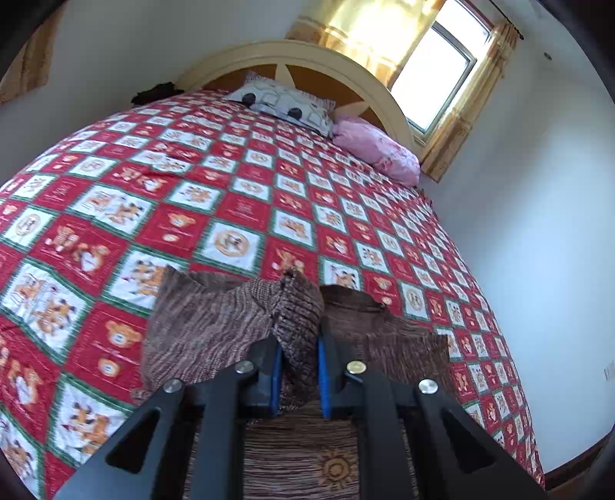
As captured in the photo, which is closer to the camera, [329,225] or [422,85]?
[329,225]

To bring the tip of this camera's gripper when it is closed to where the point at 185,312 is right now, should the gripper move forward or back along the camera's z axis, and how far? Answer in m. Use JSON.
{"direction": "forward", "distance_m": 0.055}

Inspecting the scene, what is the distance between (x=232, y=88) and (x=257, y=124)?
63.2 cm

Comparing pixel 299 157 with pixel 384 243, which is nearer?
pixel 384 243

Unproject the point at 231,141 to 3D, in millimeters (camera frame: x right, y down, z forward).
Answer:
(-191, -337, 579)

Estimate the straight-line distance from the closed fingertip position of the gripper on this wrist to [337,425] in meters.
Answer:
0.153

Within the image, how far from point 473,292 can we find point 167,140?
101.6 centimetres

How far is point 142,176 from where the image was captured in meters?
0.322

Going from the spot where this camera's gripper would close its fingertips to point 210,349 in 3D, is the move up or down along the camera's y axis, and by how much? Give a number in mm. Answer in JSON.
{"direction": "down", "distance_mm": 32}

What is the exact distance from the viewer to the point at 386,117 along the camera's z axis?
123.2 centimetres

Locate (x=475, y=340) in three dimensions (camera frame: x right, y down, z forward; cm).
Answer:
(44.8, 20.1, 45.4)

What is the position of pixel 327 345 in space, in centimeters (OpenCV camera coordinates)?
(1.1, 3.4, 9.2)

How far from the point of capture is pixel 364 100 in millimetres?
1168

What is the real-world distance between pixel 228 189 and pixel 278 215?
0.347 ft

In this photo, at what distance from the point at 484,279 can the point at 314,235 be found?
1.711 metres

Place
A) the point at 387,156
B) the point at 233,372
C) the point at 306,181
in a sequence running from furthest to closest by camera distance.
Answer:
the point at 387,156 → the point at 306,181 → the point at 233,372

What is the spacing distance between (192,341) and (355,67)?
5.079 feet

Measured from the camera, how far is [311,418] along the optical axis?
19.4 cm

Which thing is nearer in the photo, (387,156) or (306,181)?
(306,181)

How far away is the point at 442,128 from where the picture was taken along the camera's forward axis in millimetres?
1212

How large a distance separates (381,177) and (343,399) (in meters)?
1.132

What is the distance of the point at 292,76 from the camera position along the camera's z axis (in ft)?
3.505

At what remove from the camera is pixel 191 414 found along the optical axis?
0.192 ft

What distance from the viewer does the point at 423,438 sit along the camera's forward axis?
4.7 cm

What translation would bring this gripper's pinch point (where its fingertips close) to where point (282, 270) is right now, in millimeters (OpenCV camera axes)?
(-24, -24, 189)

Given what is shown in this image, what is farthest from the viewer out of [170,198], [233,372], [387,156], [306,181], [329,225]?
[387,156]

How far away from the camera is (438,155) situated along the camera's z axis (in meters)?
1.352
